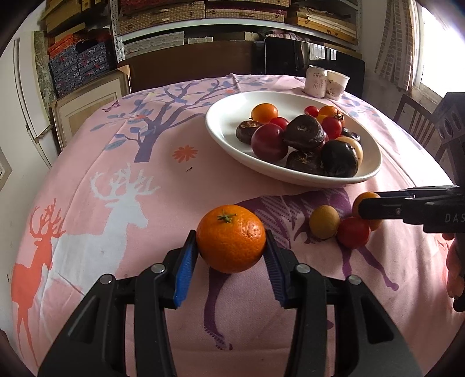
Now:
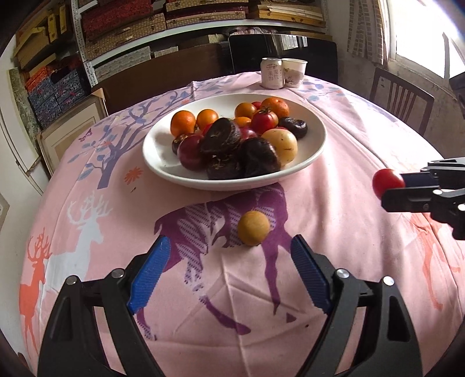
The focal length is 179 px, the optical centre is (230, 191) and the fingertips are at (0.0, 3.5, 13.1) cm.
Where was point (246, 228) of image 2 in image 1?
[329, 226]
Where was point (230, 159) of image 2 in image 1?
[313, 156]
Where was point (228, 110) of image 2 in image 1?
[286, 108]
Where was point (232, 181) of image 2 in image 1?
[321, 177]
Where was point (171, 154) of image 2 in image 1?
[235, 139]
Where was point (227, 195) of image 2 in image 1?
[302, 191]
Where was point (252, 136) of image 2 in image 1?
[327, 138]
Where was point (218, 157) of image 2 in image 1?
[304, 152]
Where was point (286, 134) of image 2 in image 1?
[356, 144]
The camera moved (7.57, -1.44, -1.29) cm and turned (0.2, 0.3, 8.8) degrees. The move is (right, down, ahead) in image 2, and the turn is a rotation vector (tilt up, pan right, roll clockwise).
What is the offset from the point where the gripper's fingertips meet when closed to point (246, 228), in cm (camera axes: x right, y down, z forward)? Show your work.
Same point in image 1: (329, 226)
Lens distortion: too large to triangulate
Depth by eye ≈ 14.1 cm
Right of the camera ≈ 1.4 cm
Down from the camera ≈ 3.0 cm
From the fingertips = (right, down, depth) − fingertips = (1.4, 3.0, 14.1) − (0.0, 3.5, 13.1) = (1.4, -0.5, 1.0) cm
Between the fingers? maybe
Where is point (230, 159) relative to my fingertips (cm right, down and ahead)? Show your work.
Same point in image 1: (313, 156)
Lens distortion: too large to triangulate
Depth by eye ≈ 17.2 cm
Right of the camera = (x − centre x) × depth / focal length = (230 − 230) × 17.2 / 179 = 0.0 cm
Down from the camera = (y − centre y) × depth / focal length = (159 − 191) × 17.2 / 179 = -3.1 cm
From the fingertips = (right, down, depth) − fingertips = (0.0, -3.1, 17.2) − (0.0, 3.5, 13.1) = (0.0, -6.6, 4.1) cm
Between the fingers? no
